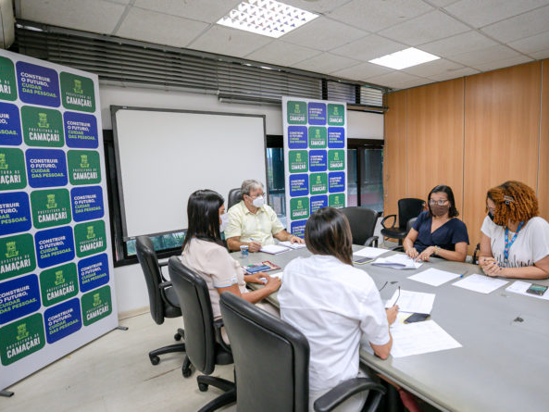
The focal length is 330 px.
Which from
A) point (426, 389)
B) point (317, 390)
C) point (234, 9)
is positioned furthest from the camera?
point (234, 9)

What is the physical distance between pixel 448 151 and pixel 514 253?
10.6 feet

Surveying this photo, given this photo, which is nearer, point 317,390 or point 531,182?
point 317,390

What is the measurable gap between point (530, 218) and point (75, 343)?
367 centimetres

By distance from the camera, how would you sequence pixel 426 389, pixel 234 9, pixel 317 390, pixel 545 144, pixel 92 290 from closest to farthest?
pixel 426 389 → pixel 317 390 → pixel 234 9 → pixel 92 290 → pixel 545 144

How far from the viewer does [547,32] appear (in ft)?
9.63

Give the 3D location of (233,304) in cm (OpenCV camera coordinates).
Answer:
(-14, 35, 118)

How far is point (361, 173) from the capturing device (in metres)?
5.72

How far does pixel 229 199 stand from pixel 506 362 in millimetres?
2984

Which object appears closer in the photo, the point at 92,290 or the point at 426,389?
the point at 426,389

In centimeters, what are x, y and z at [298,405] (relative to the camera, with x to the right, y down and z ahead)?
(9, 68, 110)

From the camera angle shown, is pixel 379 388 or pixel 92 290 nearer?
pixel 379 388

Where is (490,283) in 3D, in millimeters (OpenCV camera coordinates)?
(1290, 464, 1847)

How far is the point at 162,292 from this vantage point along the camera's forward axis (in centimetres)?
243

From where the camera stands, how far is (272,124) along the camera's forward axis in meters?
4.50

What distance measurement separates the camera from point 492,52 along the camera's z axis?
11.4ft

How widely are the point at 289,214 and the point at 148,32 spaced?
2.60m

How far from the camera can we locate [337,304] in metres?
1.20

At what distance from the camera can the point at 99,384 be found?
2488 millimetres

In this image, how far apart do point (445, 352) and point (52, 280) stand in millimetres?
2941

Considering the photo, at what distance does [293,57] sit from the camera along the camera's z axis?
3.77 m

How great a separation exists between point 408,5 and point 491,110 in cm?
269

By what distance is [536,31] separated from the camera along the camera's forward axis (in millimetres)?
2917
